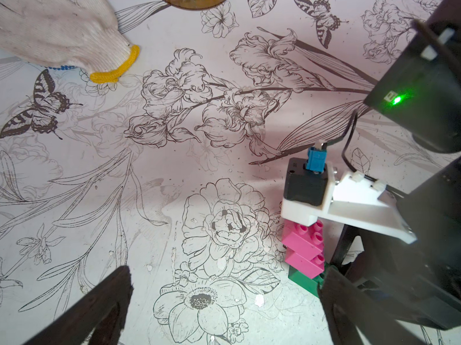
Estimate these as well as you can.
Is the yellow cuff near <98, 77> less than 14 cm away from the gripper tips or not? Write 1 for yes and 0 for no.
0
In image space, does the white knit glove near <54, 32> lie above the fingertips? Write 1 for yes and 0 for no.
1
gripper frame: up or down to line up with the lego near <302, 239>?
down
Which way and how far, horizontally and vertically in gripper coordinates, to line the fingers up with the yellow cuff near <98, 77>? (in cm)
14.7 cm left / 7.5 cm up
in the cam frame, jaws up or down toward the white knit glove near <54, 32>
up
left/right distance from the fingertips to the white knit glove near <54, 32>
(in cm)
21.5 cm left
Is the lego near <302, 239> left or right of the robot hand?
right
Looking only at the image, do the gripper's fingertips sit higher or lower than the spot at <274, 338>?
higher
